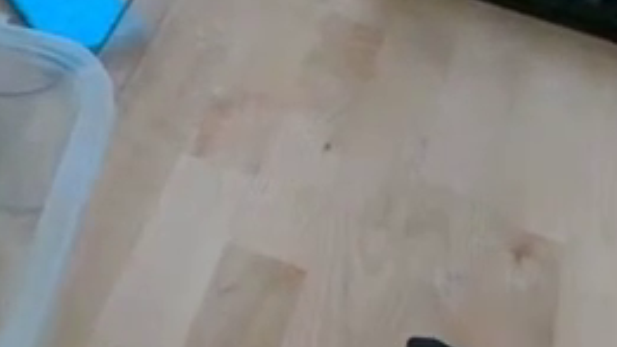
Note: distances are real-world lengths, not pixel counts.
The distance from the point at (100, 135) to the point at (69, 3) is 26 centimeters.
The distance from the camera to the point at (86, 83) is 28 centimeters.
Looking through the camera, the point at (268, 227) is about 44 centimeters away.
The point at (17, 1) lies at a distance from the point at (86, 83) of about 25 centimeters.
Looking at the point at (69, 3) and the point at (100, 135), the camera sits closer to the point at (100, 135).
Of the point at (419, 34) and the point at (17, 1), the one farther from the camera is the point at (419, 34).
